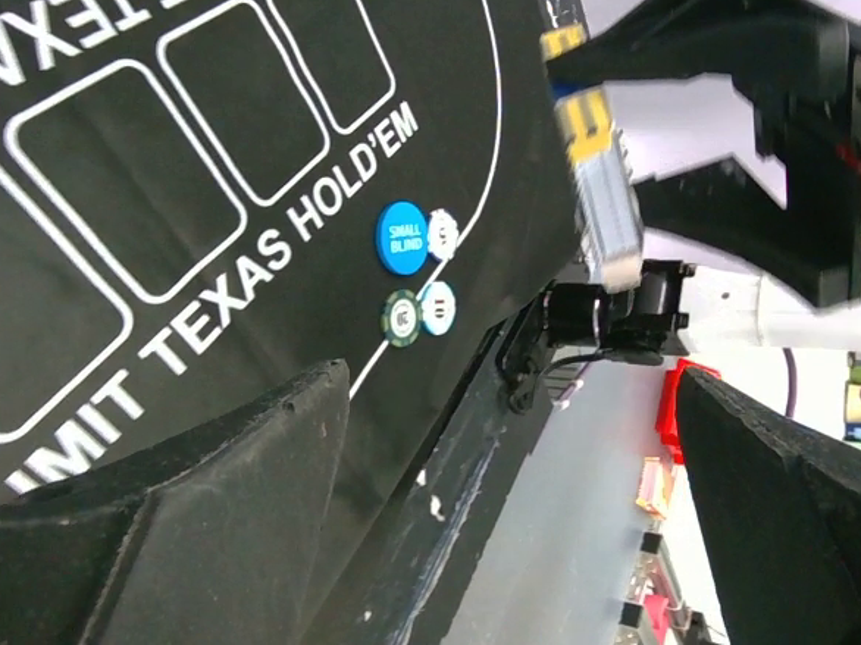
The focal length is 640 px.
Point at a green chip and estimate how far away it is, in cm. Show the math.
Position in the image: (403, 310)
Endpoints: (401, 290), (401, 347)
Apparent size = 347 - 290 = 57 px
Real size ≈ 4.0 cm
Depth = focal length × real size / apparent size = 640 × 4.0 / 57 = 44.9 cm
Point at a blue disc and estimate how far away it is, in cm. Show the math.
Position in the image: (403, 219)
Endpoints: (402, 202), (402, 275)
Apparent size = 275 - 202 = 73 px
Real size ≈ 5.1 cm
Depth = focal length × real size / apparent size = 640 × 5.1 / 73 = 44.7 cm
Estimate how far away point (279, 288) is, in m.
0.354
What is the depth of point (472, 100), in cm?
51.9
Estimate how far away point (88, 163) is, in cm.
26.6
